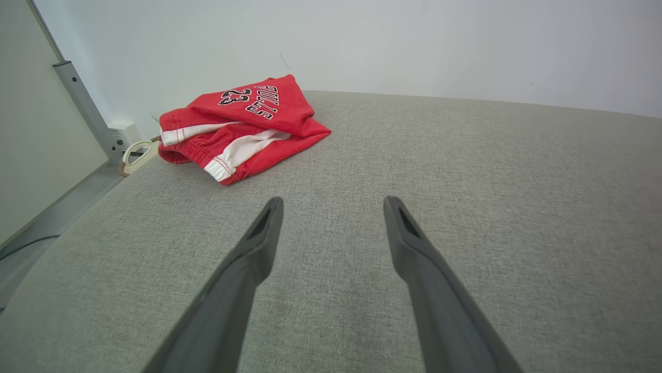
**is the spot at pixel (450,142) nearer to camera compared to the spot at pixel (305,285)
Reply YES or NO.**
NO

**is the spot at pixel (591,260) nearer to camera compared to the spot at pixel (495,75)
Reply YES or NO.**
YES

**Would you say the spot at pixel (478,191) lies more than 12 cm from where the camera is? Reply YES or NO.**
YES

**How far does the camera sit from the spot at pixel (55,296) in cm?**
~16.5 cm

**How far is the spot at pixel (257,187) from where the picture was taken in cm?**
~22.3 cm

